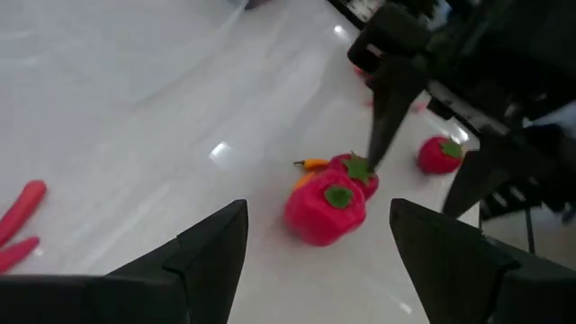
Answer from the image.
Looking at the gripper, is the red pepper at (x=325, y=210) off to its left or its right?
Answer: Should be right.
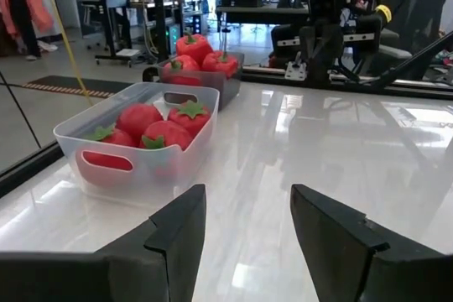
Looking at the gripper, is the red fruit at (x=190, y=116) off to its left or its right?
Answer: Should be left.
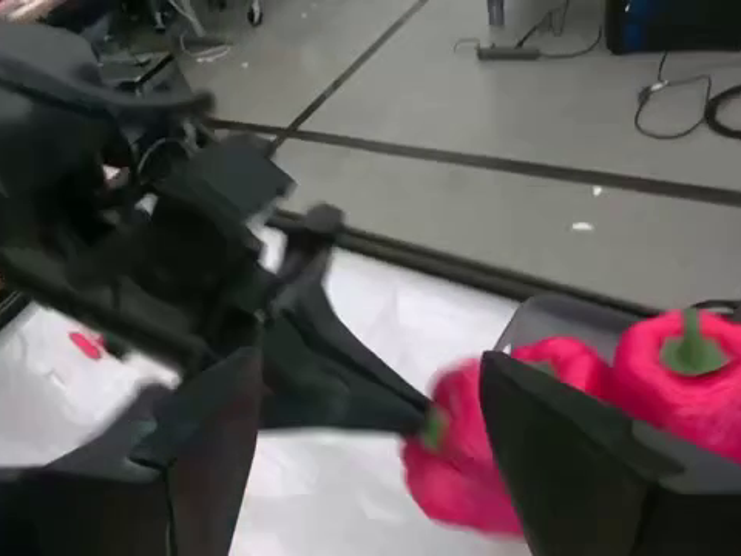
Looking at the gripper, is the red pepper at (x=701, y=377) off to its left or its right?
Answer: Should be right.
